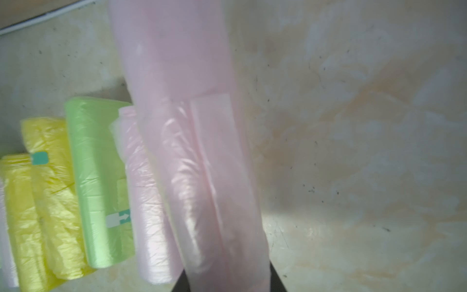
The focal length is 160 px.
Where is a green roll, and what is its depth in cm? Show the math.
Location: (91, 114)
Endpoints: (97, 98), (102, 267)
Apparent size = √((102 − 97)² + (267 − 98)²) = 169 px
True size ≈ 12.5 cm
Depth = focal length × true size / apparent size = 160 × 12.5 / 169 = 11.8 cm
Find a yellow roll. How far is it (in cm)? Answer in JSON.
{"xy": [38, 279], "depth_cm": 15.9}
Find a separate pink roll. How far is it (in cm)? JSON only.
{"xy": [158, 256], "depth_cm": 12.6}
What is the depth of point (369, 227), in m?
0.12
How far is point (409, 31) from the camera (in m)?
0.10
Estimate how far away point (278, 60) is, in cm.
12.4
